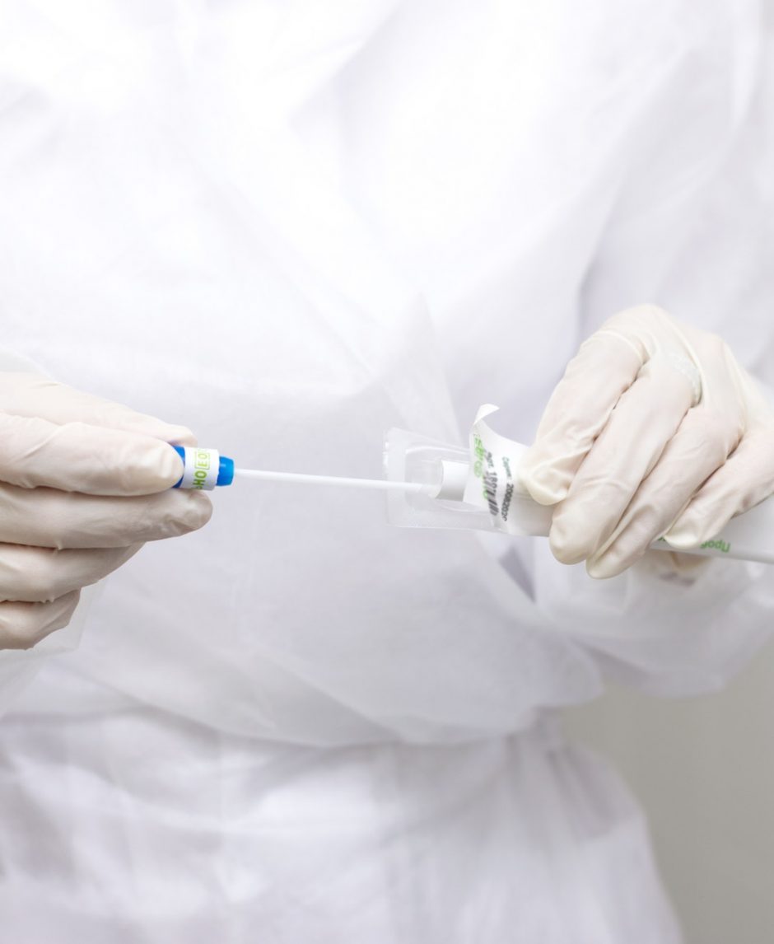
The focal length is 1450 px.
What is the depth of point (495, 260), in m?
0.65
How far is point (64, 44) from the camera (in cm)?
60.1
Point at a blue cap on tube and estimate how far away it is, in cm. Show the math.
Location: (204, 468)
Endpoints: (173, 448), (233, 476)
Apparent size = √((233 - 173)² + (476 - 448)²) = 66 px
Actual size ≈ 2.4 cm
Depth = focal length · actual size / apparent size = 1450 · 2.4 / 66 = 52.7 cm
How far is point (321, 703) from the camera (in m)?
0.64
